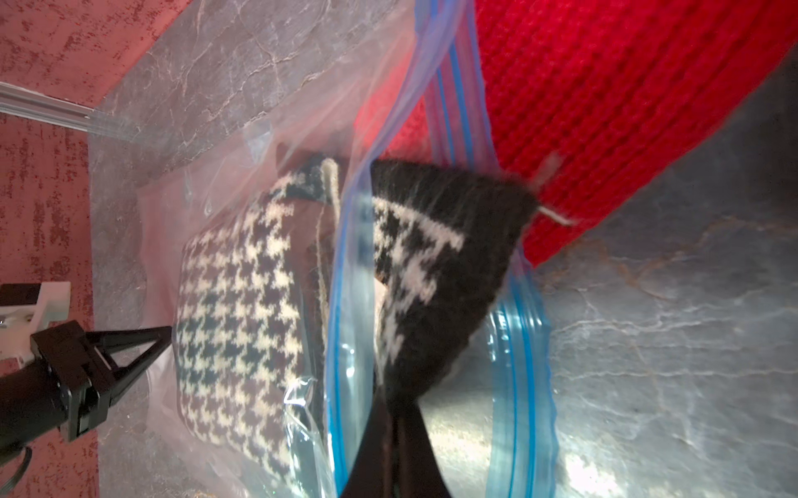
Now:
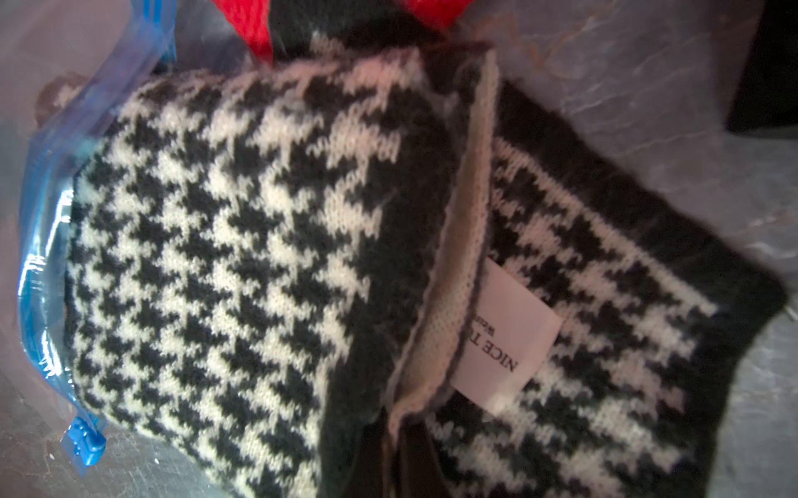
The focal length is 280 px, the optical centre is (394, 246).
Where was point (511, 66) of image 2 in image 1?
[601, 278]
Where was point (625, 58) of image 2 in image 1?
[722, 289]
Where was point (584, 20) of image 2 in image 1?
[672, 253]
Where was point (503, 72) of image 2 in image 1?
[596, 284]
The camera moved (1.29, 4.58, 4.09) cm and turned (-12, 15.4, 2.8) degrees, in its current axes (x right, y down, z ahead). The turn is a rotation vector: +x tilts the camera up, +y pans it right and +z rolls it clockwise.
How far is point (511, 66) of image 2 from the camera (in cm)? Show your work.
Same point in image 1: (601, 278)
Lens distortion: small, but non-square pixels can throw off triangulation
Depth ~ 10.7 cm
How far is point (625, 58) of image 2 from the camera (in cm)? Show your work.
Same point in image 1: (722, 289)
Lens distortion: small, but non-square pixels can throw off triangulation
Depth ~ 9.8 cm
